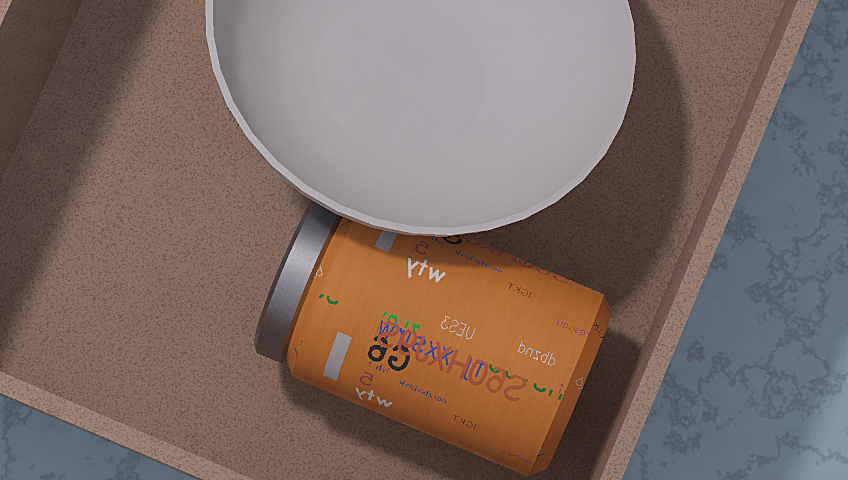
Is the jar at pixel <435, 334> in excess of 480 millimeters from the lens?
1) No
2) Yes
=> 2
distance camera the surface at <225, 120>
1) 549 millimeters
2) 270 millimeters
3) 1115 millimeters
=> 3
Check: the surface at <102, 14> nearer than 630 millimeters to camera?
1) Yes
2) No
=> 2
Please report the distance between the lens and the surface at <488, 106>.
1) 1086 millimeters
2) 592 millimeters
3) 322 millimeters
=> 1
